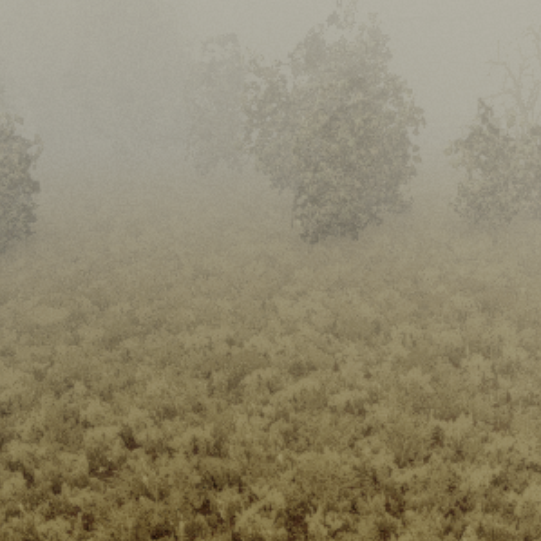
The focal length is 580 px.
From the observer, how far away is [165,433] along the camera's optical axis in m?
8.50

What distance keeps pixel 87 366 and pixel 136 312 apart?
2.31 meters

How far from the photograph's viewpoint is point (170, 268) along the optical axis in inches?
691

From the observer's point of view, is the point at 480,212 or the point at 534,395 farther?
the point at 480,212

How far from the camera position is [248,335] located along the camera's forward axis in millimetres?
11852

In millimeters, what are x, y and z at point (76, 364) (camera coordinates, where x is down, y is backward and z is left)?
(1815, -10892, 3590)

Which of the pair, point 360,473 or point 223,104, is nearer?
point 360,473

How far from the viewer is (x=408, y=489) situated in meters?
7.21

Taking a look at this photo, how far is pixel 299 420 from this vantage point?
29.0 ft

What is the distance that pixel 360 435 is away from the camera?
8.20 metres

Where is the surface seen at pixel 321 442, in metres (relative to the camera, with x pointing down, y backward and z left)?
(2.43, -7.81, -0.72)

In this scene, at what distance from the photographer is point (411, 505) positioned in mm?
6504

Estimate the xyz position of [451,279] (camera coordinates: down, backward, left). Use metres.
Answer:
(0.29, -14.67, -4.63)

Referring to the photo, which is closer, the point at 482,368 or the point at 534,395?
the point at 534,395

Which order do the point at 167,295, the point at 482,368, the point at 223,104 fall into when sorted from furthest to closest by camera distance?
the point at 223,104
the point at 167,295
the point at 482,368

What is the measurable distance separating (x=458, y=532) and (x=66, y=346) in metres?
8.40

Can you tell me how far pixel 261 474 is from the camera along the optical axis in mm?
7385

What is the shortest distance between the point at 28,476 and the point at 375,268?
35.4ft

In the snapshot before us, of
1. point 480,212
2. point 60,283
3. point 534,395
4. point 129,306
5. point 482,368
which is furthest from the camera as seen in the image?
point 480,212

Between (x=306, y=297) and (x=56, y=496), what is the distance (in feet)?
25.6

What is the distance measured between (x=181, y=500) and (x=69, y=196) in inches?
1122

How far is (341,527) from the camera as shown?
21.6 ft
